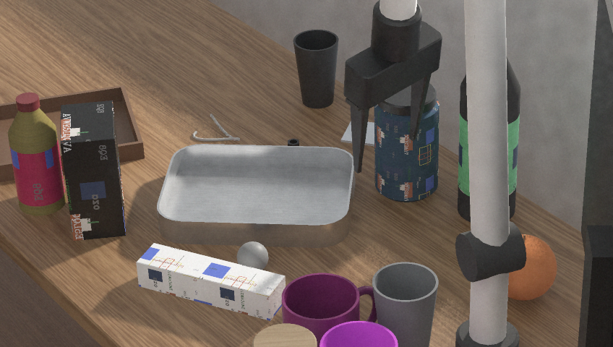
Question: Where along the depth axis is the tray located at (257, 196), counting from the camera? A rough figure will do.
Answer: 7 ft

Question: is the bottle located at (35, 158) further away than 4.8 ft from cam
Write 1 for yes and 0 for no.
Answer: 1

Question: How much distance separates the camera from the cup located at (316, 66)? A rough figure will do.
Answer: 8 ft

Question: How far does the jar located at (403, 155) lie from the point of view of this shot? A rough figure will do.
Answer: 7 ft

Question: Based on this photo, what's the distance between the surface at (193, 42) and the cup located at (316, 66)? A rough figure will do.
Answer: 1 ft

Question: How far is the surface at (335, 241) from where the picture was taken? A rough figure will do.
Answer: 7 ft

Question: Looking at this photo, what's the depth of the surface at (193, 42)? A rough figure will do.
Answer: 8 ft

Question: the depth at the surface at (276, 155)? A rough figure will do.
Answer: 7 ft

